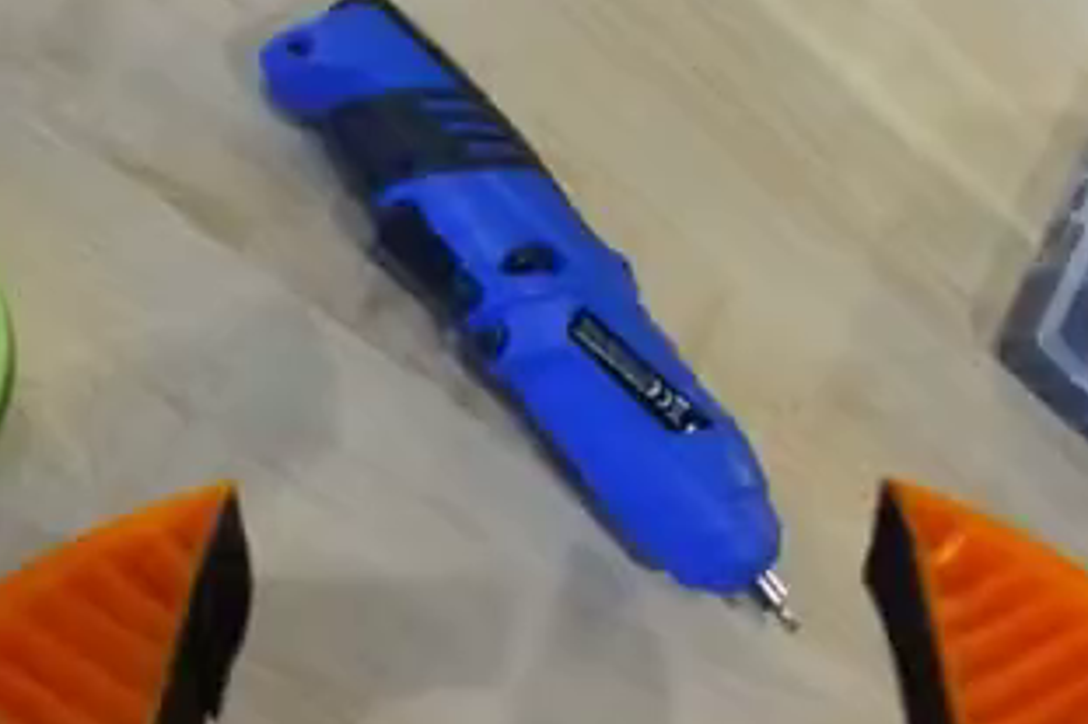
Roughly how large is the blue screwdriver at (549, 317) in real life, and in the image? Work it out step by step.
Physical size ~ 22.1 cm
Edges: (303, 22), (785, 600)
Size in pixels = sqrt((785 - 303)**2 + (600 - 22)**2) = 753 px
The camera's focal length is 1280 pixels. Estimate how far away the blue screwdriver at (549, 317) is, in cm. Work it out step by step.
Distance from the camera = focal length * physical size / size in pixels = 1280 * 22.1 / 753 = 37.6 cm
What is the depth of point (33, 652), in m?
0.140
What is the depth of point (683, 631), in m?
0.401
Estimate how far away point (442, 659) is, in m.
0.368
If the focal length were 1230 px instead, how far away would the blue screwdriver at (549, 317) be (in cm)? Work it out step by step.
Distance from the camera = focal length * physical size / size in pixels = 1230 * 22.1 / 753 = 36.1 cm
